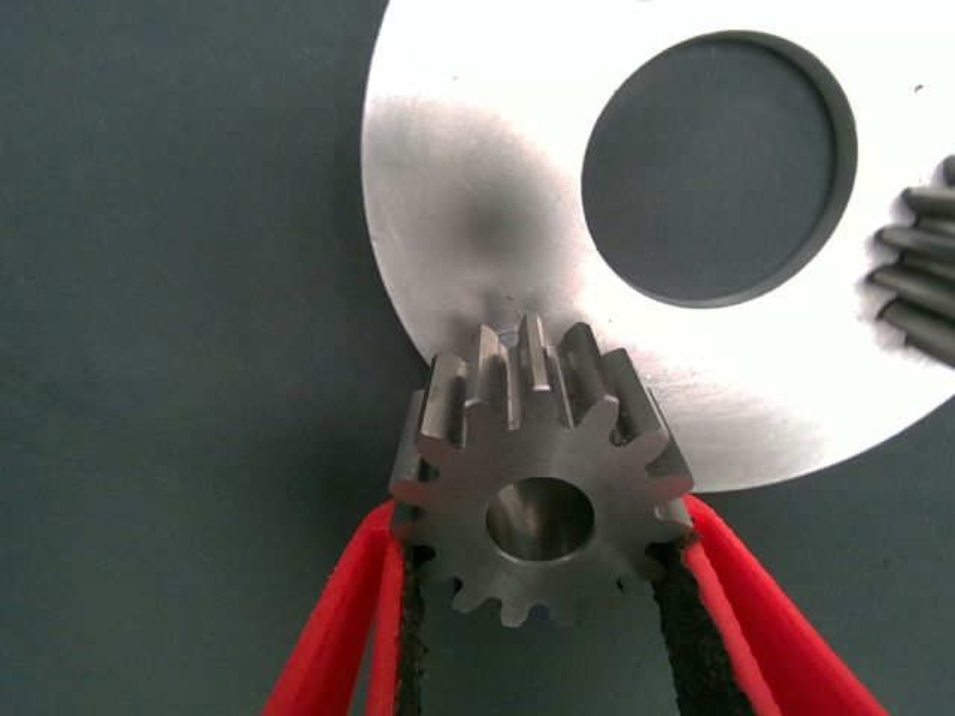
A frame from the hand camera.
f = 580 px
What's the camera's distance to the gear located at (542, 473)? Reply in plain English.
The estimated depth of the gear located at (542, 473) from the camera is 7.4 cm.
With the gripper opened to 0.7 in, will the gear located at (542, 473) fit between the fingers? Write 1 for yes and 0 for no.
0
